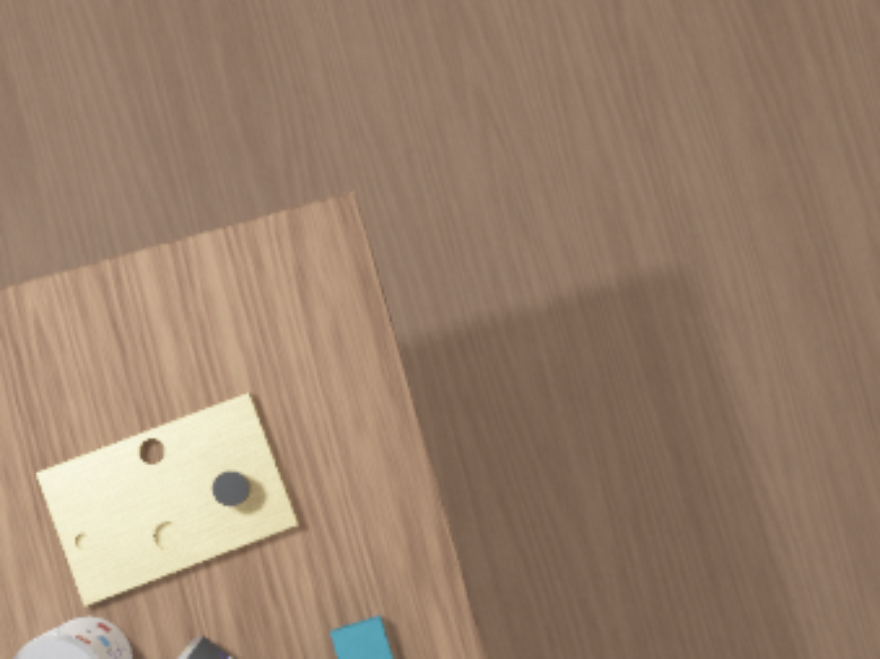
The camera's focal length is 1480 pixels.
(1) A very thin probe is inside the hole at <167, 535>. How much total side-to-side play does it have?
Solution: about 21 millimeters
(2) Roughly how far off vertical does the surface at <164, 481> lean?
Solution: about 90 degrees
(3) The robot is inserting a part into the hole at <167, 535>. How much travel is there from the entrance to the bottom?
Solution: about 8 millimeters
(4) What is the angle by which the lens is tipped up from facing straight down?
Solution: about 6 degrees
